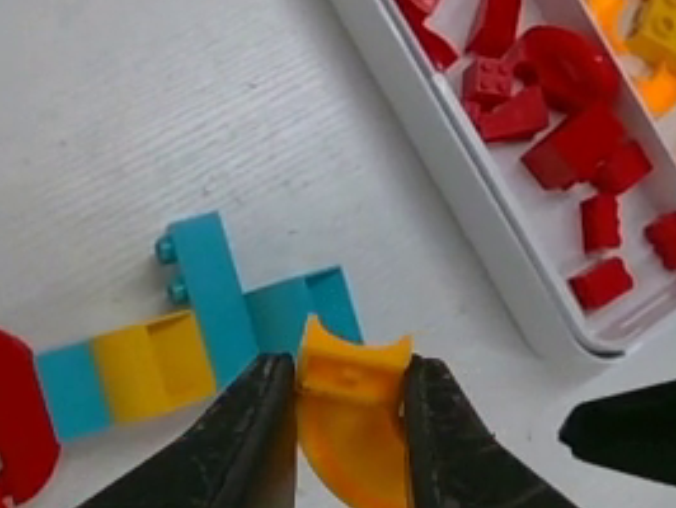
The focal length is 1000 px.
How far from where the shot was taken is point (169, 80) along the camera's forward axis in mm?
415

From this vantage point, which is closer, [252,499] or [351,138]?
[252,499]

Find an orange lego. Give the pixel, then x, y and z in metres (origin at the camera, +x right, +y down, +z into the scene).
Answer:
[354, 427], at (0.002, 0.024, 0.139)

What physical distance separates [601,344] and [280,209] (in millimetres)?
143

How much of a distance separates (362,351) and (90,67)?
0.978 ft

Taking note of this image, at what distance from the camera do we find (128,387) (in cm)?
34.5

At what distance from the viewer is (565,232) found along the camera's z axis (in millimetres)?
439

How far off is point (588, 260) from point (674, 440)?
0.277 m

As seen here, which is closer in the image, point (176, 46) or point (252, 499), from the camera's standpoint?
point (252, 499)

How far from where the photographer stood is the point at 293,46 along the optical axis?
429 mm

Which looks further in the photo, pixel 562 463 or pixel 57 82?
pixel 562 463

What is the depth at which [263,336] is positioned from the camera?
362 millimetres

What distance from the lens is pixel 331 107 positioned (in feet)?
1.411

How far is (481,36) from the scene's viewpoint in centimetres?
42.5

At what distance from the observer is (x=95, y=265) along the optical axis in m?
0.400

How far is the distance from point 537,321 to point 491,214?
2.06 inches

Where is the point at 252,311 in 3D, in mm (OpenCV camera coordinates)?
(-31, 21, 363)

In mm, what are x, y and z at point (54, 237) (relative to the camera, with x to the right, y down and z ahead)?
(-111, -6, 398)
